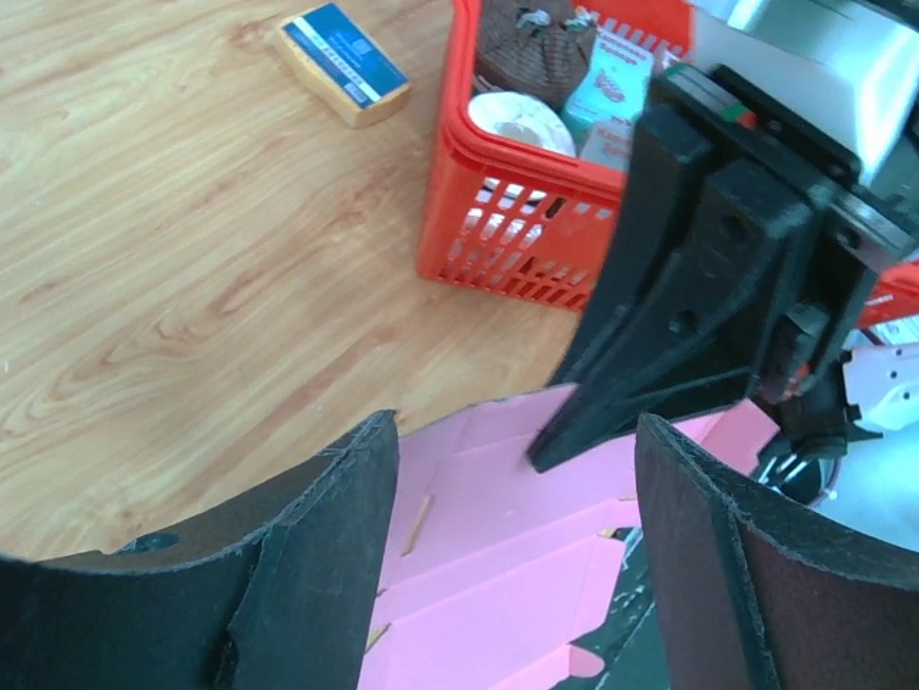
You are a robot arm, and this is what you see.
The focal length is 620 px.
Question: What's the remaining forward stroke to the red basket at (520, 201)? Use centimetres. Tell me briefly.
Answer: About 23.6cm along the axis.

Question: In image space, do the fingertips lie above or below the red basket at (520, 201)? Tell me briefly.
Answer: In the image, the fingertips are below the red basket at (520, 201).

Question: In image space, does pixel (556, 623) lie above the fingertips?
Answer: No.

